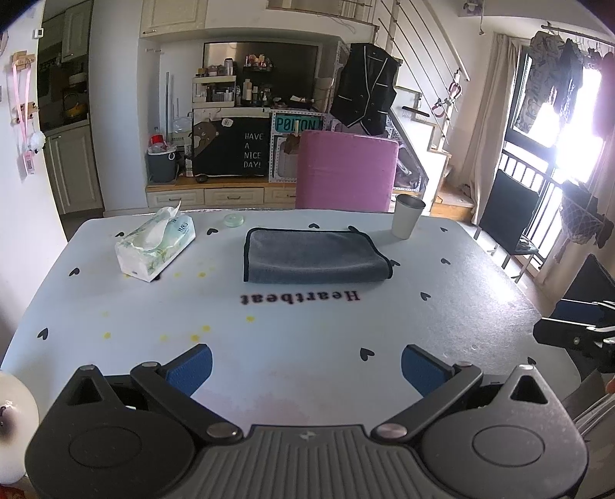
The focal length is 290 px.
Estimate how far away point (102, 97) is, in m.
1.380
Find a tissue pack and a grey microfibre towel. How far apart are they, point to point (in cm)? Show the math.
Tissue pack: at (150, 247), depth ≈ 48.7 cm
Grey microfibre towel: at (276, 255), depth ≈ 58.9 cm
Gap across the image ≈ 23.5 cm
Depth gap = 58.9 - 48.7 = 10.2 cm
Total distance = √(gap across the image² + depth gap²) = √(23.5² + 10.2²) = 25.6 cm
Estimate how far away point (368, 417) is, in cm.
35.5
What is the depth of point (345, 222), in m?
0.761
